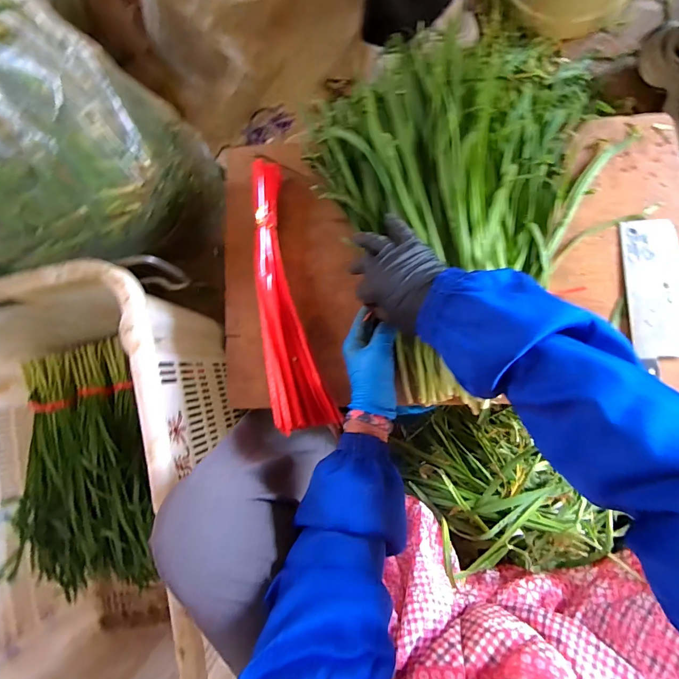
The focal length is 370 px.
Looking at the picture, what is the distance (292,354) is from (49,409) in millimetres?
570

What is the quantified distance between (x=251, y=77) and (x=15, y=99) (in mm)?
488

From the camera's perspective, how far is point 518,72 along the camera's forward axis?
2.336 ft

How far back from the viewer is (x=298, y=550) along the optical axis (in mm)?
352

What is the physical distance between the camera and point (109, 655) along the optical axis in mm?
764

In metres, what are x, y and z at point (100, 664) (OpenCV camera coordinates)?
(-0.446, 0.618, 0.762)

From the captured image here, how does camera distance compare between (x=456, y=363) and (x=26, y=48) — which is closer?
(x=456, y=363)

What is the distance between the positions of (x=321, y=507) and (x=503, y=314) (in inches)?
9.47

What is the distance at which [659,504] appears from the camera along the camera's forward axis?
0.212m

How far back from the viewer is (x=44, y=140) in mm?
423

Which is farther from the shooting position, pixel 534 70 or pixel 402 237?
pixel 534 70

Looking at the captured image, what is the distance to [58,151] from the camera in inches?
17.00

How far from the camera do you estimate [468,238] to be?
0.382 m

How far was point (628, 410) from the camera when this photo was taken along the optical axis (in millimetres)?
229

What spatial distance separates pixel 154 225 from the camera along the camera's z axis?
0.624 m

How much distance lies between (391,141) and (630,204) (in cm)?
32.2

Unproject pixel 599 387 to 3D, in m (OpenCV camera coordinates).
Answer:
(0.178, 0.033, 0.240)

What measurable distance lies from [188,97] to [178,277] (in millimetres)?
607

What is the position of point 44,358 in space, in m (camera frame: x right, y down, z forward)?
(-0.553, 0.036, 0.764)

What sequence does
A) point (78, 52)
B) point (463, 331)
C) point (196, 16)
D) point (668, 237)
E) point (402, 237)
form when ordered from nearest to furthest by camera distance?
point (463, 331), point (402, 237), point (668, 237), point (78, 52), point (196, 16)

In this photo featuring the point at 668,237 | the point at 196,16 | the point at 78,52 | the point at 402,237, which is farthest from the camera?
the point at 196,16

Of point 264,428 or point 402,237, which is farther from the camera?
point 264,428

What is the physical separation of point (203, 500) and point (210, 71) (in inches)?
32.32
